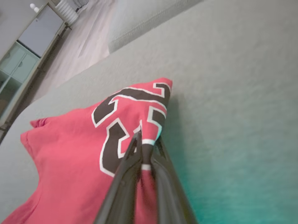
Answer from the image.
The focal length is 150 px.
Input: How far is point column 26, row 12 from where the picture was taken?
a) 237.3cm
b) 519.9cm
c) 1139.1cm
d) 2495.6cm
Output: a) 237.3cm
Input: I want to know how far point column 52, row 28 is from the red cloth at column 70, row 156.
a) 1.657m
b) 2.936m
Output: b) 2.936m
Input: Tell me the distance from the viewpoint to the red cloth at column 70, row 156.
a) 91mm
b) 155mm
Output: b) 155mm
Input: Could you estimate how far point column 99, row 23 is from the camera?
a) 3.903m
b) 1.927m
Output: b) 1.927m
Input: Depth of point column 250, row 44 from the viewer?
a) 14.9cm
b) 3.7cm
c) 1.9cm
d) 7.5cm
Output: a) 14.9cm
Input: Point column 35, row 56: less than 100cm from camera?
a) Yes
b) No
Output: b) No
